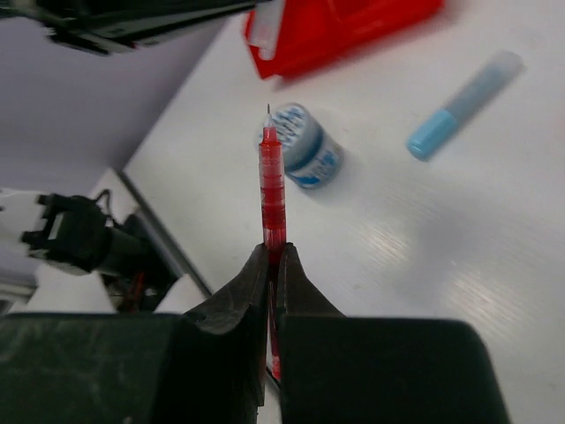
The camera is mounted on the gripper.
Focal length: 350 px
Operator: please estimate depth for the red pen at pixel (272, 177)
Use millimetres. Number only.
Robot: 132
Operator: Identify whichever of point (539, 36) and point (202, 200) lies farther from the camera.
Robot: point (202, 200)
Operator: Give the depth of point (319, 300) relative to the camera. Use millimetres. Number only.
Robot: 87
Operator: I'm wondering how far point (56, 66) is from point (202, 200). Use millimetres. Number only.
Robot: 371
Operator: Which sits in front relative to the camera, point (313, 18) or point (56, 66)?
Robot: point (313, 18)
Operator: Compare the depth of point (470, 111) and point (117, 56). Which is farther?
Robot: point (117, 56)
